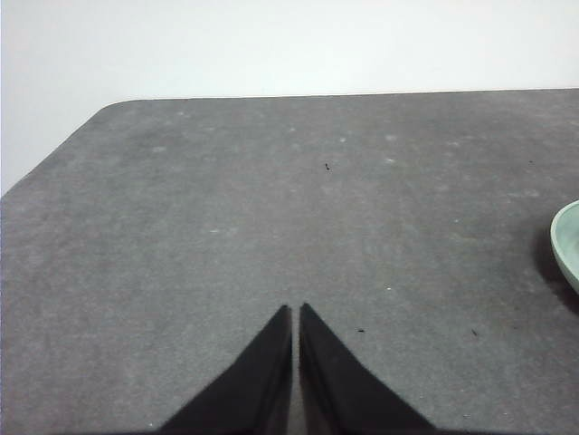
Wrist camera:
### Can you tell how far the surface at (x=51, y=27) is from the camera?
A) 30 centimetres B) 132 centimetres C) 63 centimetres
C

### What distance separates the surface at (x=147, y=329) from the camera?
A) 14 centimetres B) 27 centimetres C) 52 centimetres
B

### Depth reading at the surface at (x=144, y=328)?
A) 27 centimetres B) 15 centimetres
A

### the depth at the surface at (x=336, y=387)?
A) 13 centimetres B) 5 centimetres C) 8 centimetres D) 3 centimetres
C

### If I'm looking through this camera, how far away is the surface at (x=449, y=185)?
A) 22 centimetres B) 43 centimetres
B

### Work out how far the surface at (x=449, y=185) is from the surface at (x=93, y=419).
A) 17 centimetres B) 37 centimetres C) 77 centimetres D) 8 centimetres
B

